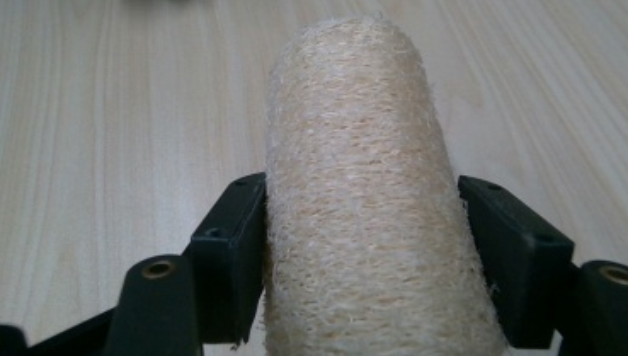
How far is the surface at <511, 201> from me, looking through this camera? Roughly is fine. 8cm from the camera.
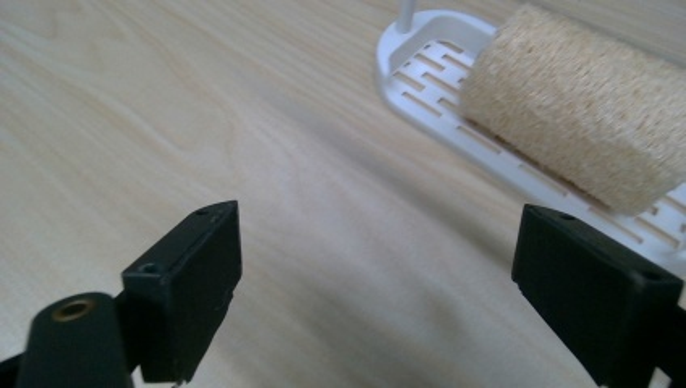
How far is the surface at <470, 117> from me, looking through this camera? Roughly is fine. 15cm from the camera.
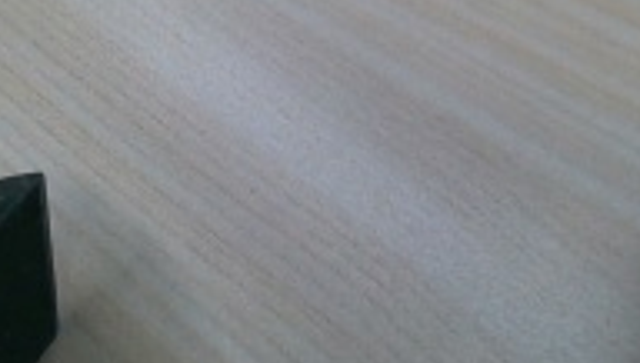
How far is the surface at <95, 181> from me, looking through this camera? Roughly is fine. 11cm from the camera.
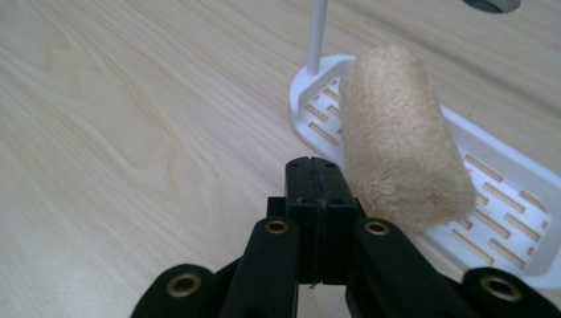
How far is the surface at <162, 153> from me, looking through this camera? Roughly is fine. 17cm from the camera.
